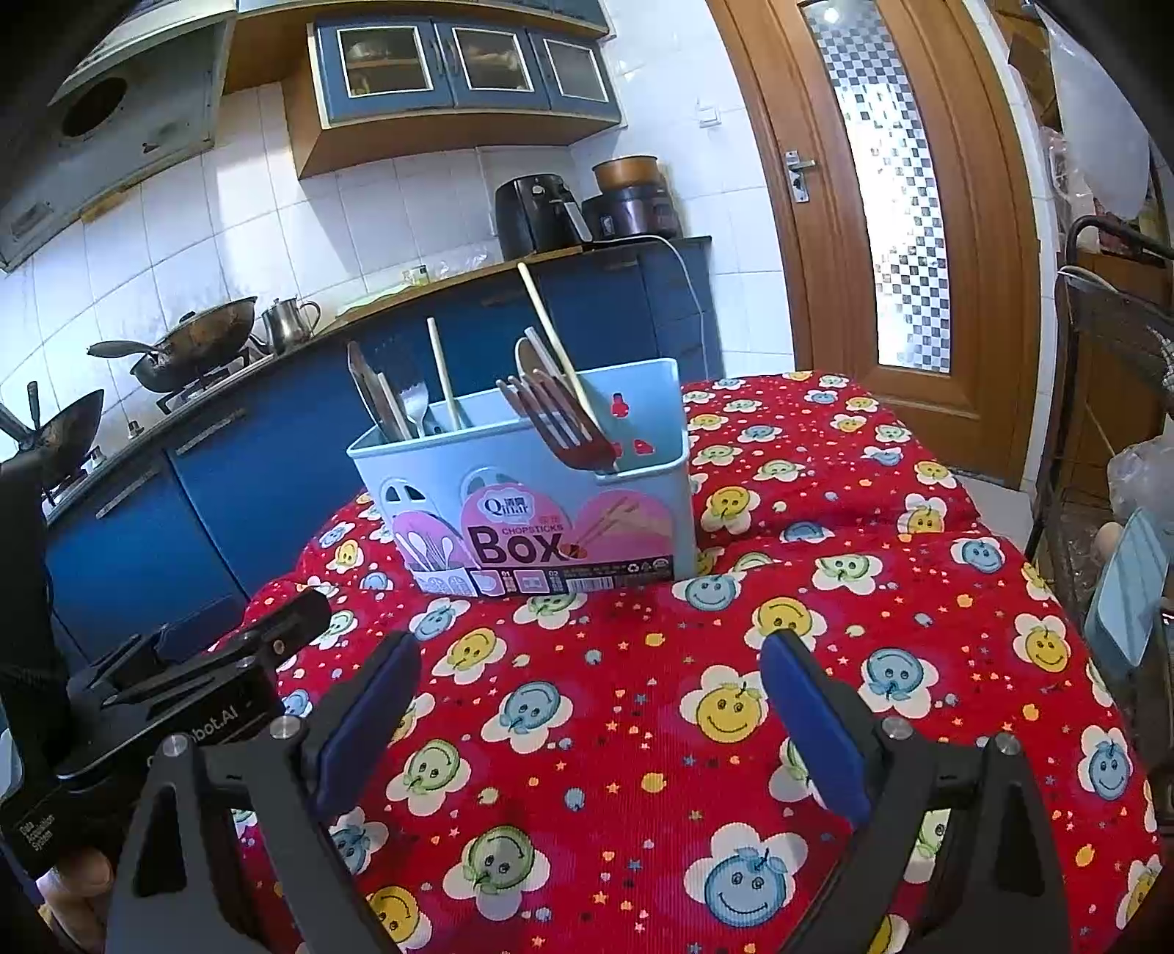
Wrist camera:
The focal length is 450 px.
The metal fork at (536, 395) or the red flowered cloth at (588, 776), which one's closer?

red flowered cloth

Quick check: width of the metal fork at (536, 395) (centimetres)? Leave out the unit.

2.0

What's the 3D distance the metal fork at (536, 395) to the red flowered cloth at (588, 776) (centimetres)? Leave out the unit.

15.3

